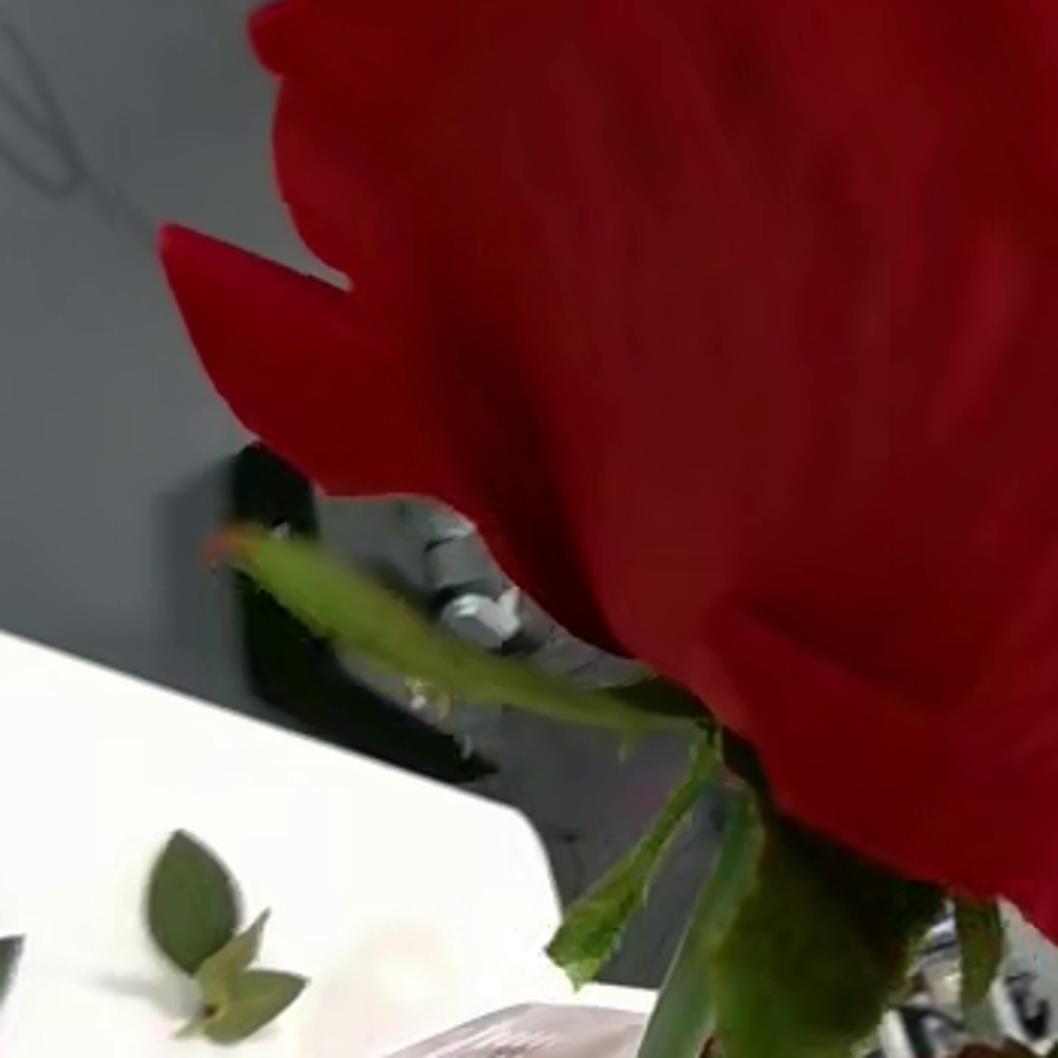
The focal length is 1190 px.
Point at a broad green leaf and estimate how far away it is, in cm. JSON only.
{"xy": [191, 902], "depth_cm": 57.3}
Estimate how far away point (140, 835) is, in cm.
57.8
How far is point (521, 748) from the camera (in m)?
3.407
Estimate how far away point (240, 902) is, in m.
0.587
